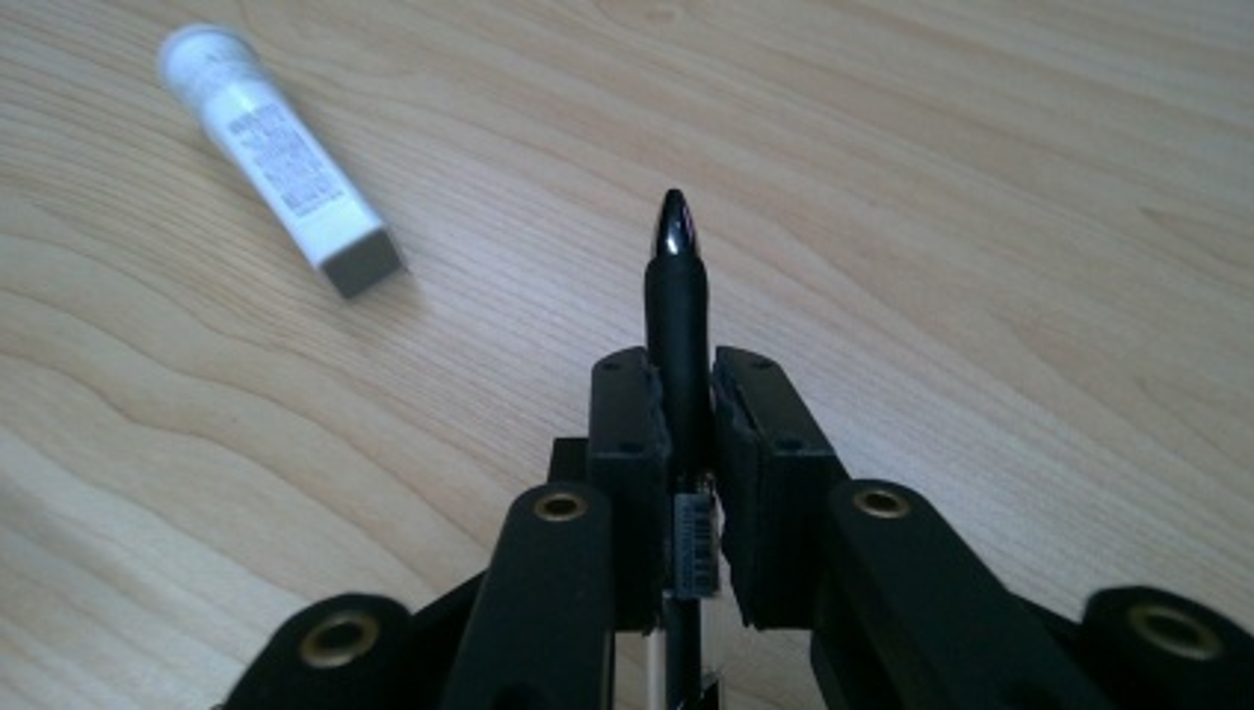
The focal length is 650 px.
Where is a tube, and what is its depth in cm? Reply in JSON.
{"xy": [279, 158], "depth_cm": 15.9}
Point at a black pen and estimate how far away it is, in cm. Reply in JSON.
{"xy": [678, 297], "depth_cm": 9.6}
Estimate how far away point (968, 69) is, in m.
0.202
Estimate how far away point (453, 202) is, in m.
0.179
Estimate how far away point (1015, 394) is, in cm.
15.2
